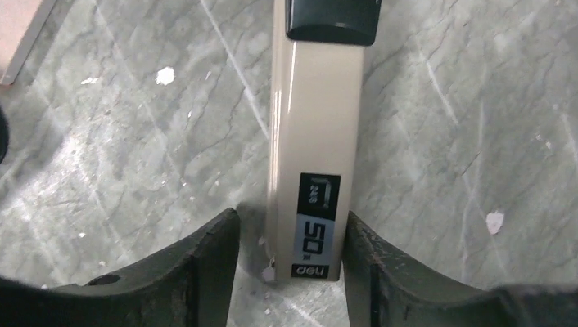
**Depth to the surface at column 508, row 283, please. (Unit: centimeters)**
16.2cm

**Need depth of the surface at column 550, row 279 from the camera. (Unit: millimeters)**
163mm

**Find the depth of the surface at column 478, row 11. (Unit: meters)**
0.150m

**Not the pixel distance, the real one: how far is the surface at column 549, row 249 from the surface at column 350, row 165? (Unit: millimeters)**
125mm

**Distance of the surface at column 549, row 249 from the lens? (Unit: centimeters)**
16.2cm

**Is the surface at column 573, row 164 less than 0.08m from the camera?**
no

